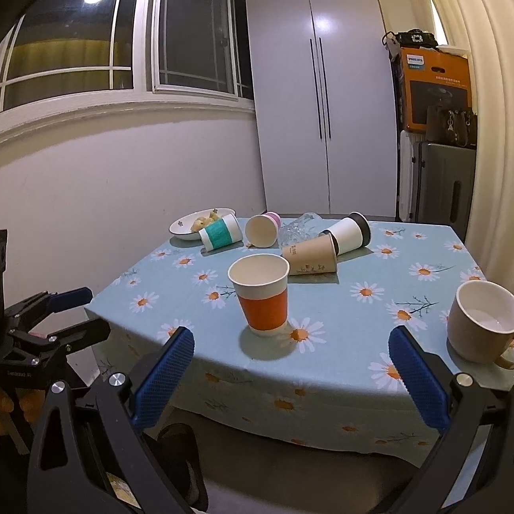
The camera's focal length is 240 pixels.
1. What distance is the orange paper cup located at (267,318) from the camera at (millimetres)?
292 millimetres
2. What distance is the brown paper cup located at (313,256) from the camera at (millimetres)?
398 millimetres
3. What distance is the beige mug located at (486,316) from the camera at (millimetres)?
243 millimetres
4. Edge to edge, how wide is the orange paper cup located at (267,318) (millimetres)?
58 millimetres
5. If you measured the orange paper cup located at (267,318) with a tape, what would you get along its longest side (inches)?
4.2 inches
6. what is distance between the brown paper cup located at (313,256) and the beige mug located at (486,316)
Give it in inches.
11.4 inches
